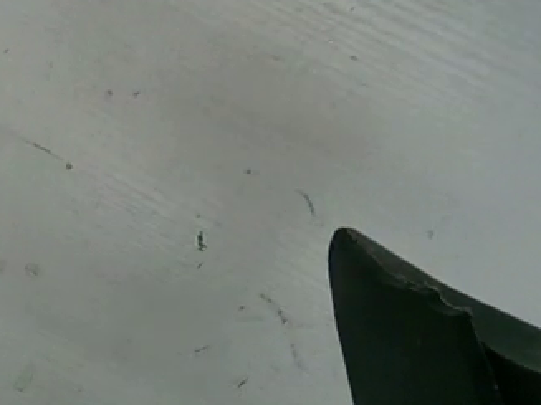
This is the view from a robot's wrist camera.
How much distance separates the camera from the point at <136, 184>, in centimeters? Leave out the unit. 25.4
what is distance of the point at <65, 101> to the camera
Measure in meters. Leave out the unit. 0.246
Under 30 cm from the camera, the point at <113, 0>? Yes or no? yes
